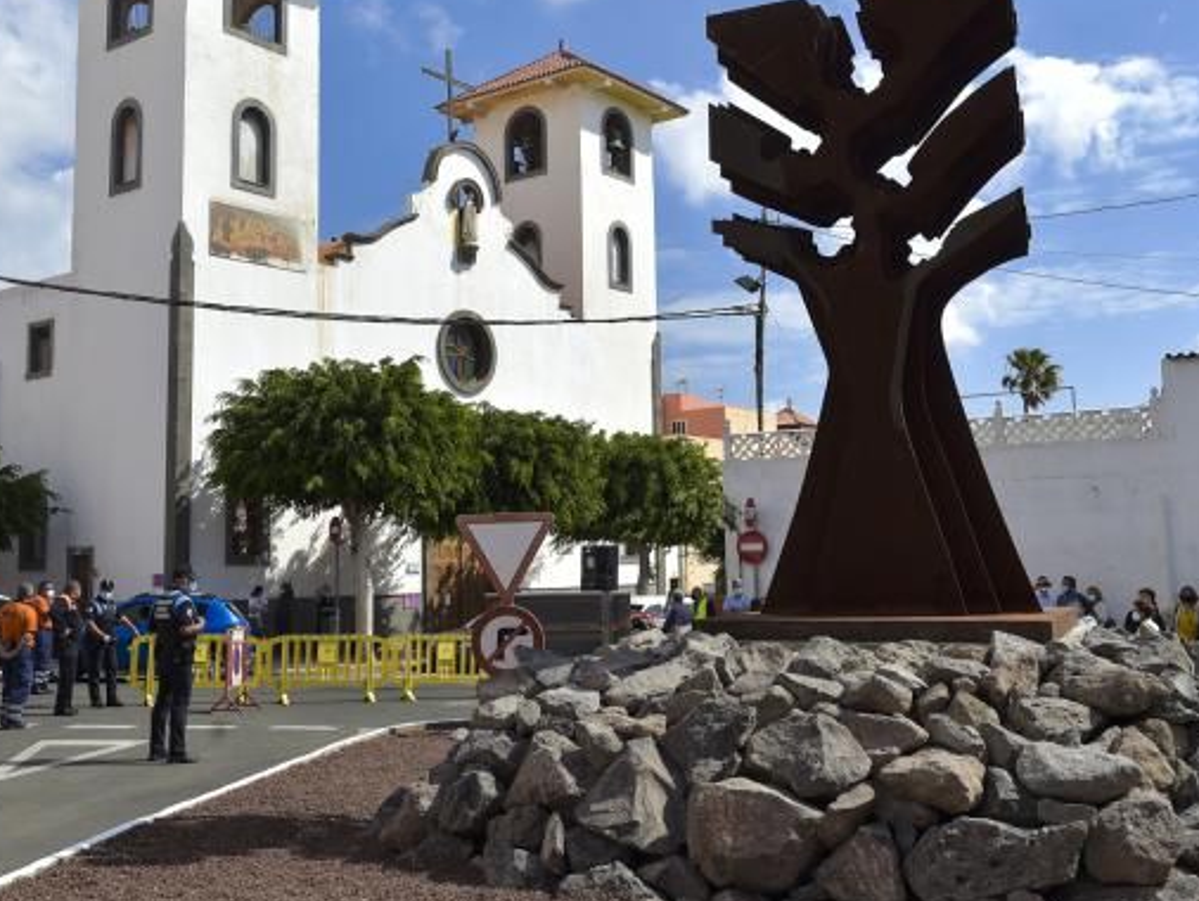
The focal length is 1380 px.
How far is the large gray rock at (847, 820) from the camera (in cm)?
626.6
